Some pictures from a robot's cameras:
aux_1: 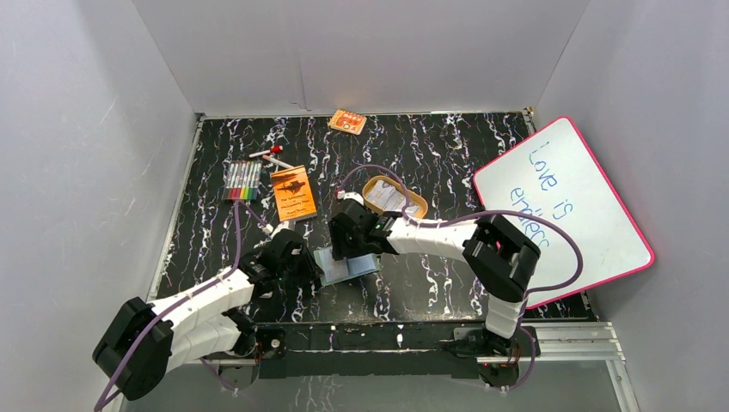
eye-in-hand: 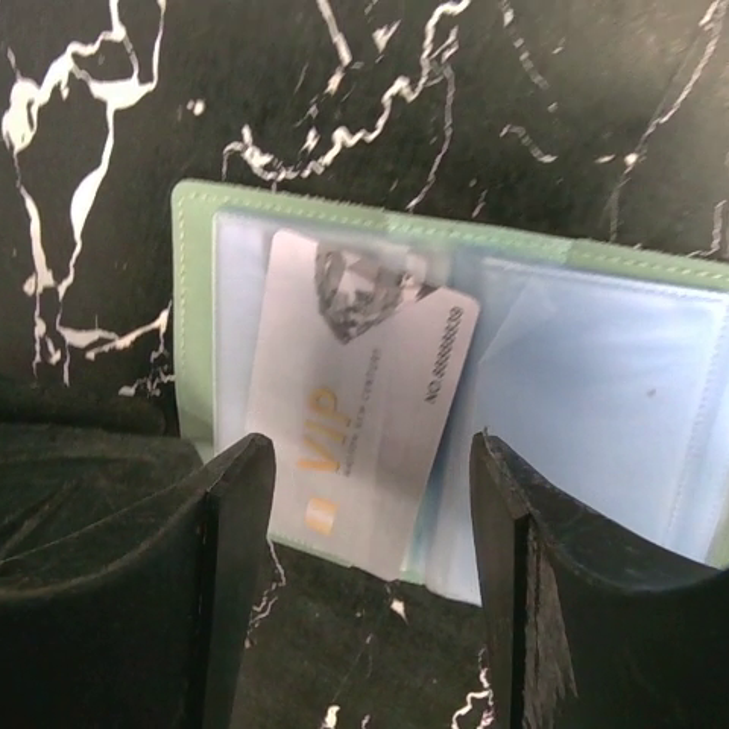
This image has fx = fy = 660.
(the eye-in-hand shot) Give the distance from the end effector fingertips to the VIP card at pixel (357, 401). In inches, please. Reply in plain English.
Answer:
The gap between the jaw tips and the VIP card at pixel (357, 401) is about 0.9 inches.
